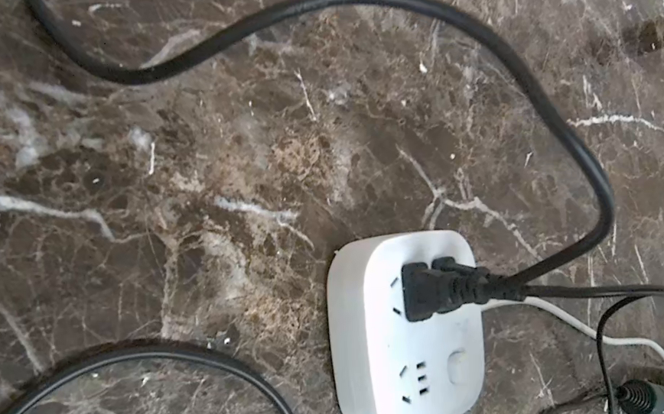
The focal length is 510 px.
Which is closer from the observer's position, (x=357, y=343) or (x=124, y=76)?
(x=124, y=76)

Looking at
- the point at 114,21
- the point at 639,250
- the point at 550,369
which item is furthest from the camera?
the point at 639,250

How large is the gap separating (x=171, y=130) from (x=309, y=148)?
7.7 centimetres

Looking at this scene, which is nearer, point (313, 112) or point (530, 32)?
point (313, 112)

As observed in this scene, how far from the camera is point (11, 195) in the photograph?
0.168 meters

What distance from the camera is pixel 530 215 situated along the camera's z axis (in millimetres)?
422

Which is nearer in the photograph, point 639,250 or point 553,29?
point 553,29

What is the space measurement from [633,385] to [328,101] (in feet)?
1.341

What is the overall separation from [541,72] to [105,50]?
1.202 ft

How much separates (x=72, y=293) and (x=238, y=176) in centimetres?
8.8

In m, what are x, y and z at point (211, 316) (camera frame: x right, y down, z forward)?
(-0.053, 0.045, 0.216)

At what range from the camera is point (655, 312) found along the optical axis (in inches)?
23.44

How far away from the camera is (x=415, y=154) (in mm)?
328

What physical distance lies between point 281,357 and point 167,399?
0.061 m

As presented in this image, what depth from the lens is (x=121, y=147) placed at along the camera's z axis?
0.647 ft

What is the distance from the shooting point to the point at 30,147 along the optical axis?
6.84 inches

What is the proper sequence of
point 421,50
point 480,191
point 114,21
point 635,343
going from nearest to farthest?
point 114,21 → point 421,50 → point 480,191 → point 635,343

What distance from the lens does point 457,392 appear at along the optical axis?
0.285m

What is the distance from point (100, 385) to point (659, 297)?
2.036 ft

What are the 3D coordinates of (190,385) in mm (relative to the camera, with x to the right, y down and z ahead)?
(-60, 71, 205)

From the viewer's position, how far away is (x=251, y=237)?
236mm

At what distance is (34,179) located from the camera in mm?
173

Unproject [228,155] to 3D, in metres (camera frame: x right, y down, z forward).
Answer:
(-0.048, -0.021, 0.232)
